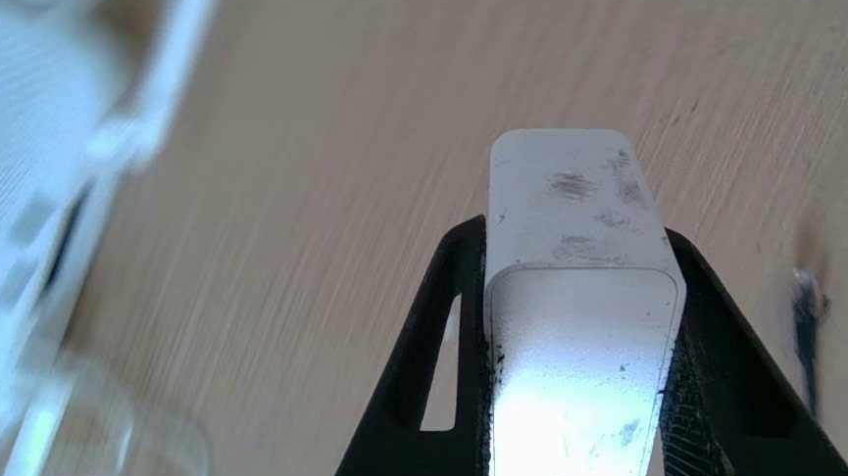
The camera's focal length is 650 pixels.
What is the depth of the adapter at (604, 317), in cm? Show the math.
Real size ~ 2.9 cm
Edge pixels: (483, 317), (680, 317)
Size in pixels = 680 - 483 = 197 px
Depth = focal length * real size / size in pixels = 650 * 2.9 / 197 = 9.6 cm
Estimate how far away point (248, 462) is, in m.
0.318
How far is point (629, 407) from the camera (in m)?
0.104
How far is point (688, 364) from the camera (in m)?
0.092
